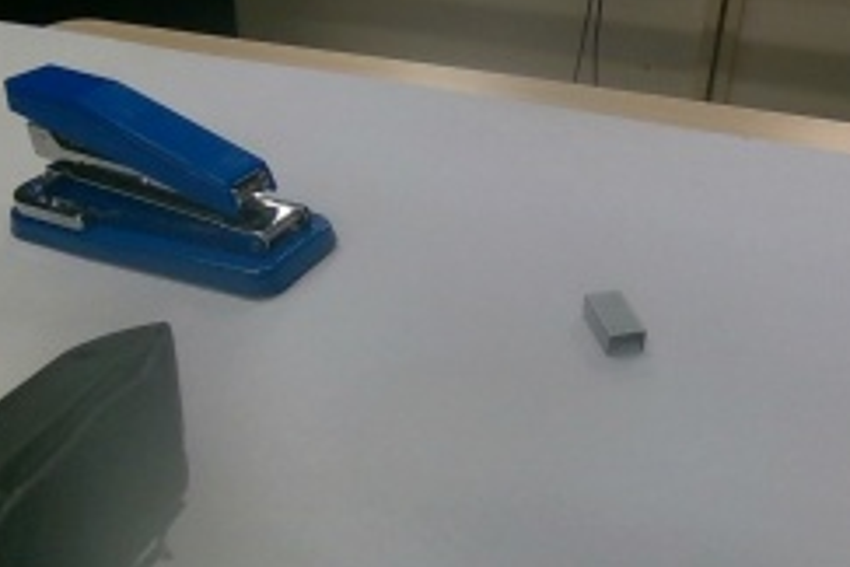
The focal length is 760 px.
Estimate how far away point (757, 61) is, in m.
1.38
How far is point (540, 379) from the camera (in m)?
0.23
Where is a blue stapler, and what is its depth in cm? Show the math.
Pixel: (152, 201)
Edges: (143, 267), (181, 117)
Span in the image = √((181 − 143)² + (267 − 117)²) = 155 px
Actual span ≈ 5.7 cm
Distance = focal length × actual span / span in the image = 760 × 5.7 / 155 = 27.9 cm
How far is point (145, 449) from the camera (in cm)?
8.1
